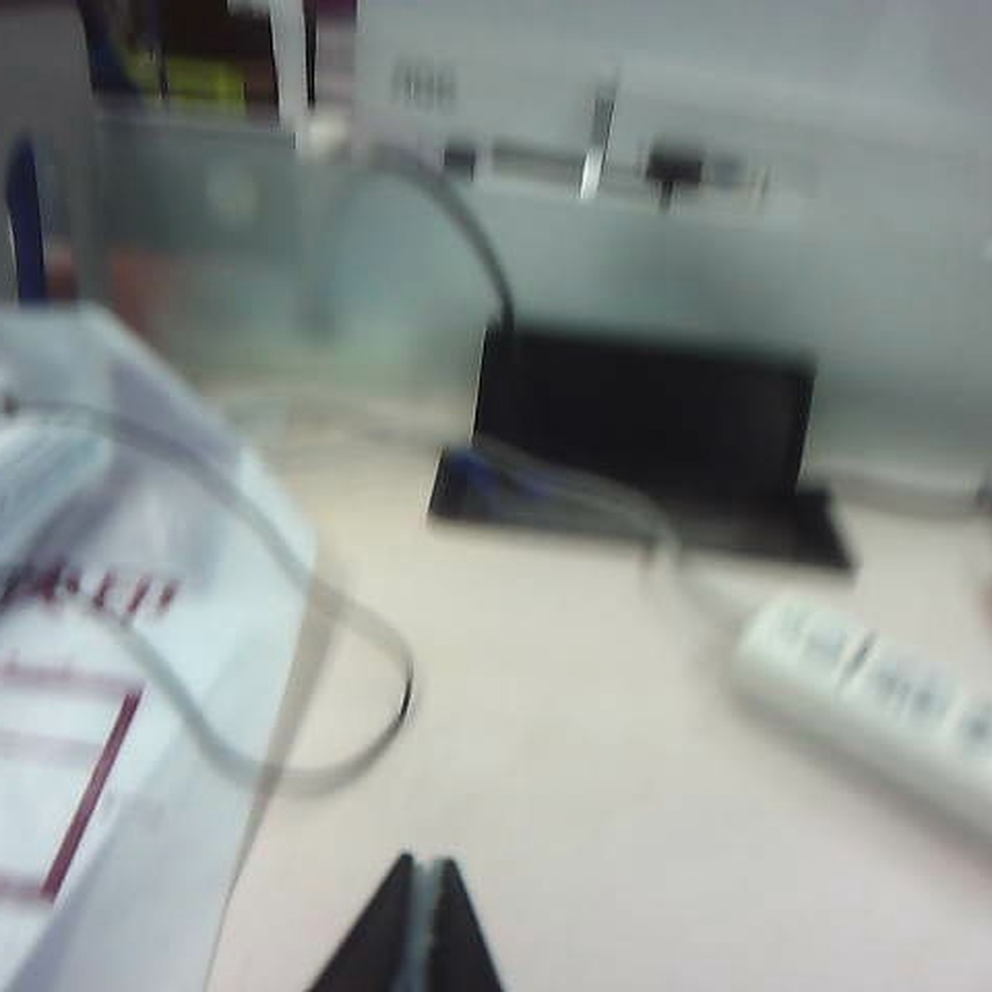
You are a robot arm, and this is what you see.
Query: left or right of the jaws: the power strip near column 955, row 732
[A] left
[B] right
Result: [B] right
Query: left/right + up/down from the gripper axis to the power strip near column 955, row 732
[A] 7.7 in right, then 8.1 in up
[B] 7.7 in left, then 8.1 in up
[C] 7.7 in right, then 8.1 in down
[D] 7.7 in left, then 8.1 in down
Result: [C] 7.7 in right, then 8.1 in down
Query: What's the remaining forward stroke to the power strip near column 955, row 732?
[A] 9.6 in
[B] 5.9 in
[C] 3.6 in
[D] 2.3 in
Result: [A] 9.6 in
